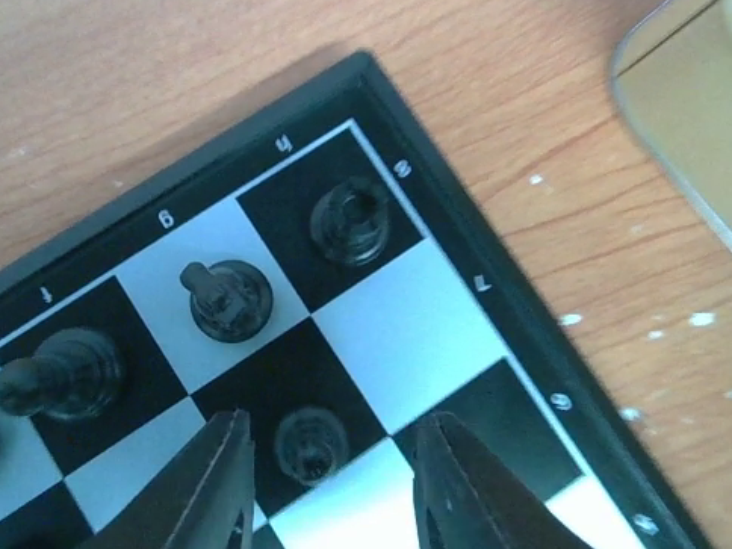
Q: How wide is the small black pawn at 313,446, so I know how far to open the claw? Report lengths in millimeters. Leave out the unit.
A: 16
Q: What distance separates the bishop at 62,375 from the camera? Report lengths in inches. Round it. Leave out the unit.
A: 4
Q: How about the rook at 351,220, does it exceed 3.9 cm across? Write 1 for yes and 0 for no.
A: 0
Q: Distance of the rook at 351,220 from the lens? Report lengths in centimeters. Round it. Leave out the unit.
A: 13
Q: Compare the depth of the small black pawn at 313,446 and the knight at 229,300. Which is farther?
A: small black pawn
